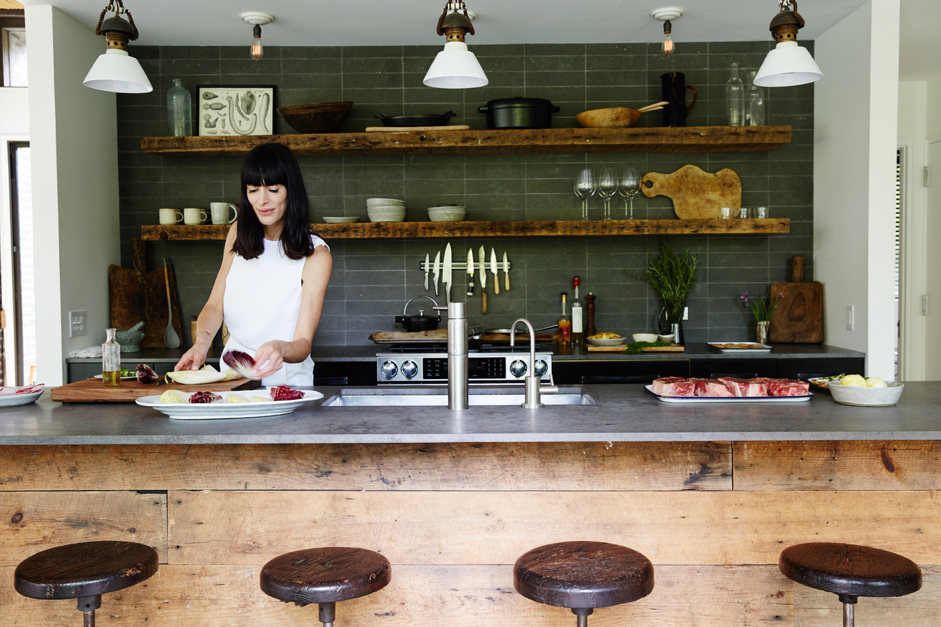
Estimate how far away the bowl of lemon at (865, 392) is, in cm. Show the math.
Endpoints: (829, 390), (902, 391)
Physical span ~ 20.1 cm
Span in pixels = sqrt((902 - 829)**2 + (391 - 390)**2) = 73 px
Focal length ~ 730 px
Depth = focal length * physical span / span in pixels = 730 * 20.1 / 73 = 201.0 cm
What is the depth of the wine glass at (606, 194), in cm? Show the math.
Endpoints: (608, 167), (605, 219)
Physical span ~ 29.1 cm
Span in pixels = sqrt((608 - 605)**2 + (219 - 167)**2) = 52 px
Depth = focal length * physical span / span in pixels = 730 * 29.1 / 52 = 408.5 cm
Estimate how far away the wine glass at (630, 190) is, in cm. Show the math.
Endpoints: (630, 167), (628, 219)
Physical span ~ 28.8 cm
Span in pixels = sqrt((630 - 628)**2 + (219 - 167)**2) = 52 px
Depth = focal length * physical span / span in pixels = 730 * 28.8 / 52 = 404.3 cm
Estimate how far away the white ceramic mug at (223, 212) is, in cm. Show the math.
Endpoints: (210, 212), (237, 212)
Physical span ~ 14.8 cm
Span in pixels = 237 - 210 = 27 px
Depth = focal length * physical span / span in pixels = 730 * 14.8 / 27 = 400.1 cm
